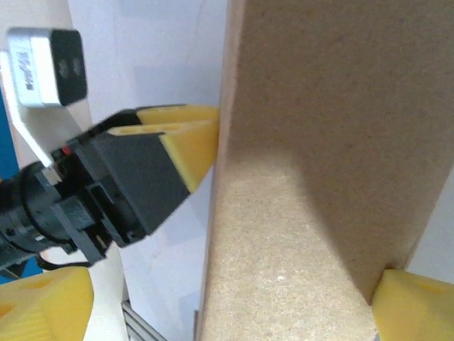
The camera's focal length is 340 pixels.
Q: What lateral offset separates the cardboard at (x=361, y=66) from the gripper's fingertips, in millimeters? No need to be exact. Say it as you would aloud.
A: twenty-eight millimetres to the right
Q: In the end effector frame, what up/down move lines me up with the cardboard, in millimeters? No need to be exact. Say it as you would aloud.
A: fifty-nine millimetres up
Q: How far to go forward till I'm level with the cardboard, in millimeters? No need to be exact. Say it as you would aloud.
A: six millimetres
